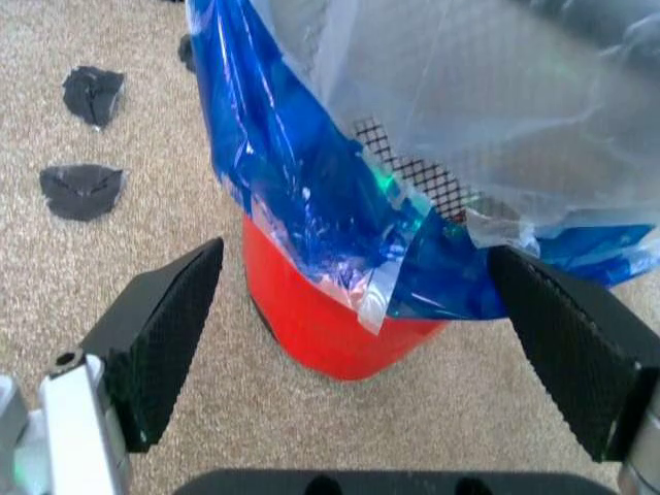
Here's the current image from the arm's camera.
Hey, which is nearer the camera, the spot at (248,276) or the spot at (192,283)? spot at (192,283)
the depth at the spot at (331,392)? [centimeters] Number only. 28.4
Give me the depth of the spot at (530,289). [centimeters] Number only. 9.9
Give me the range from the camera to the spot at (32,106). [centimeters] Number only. 31.1
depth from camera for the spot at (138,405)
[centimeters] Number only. 7.6
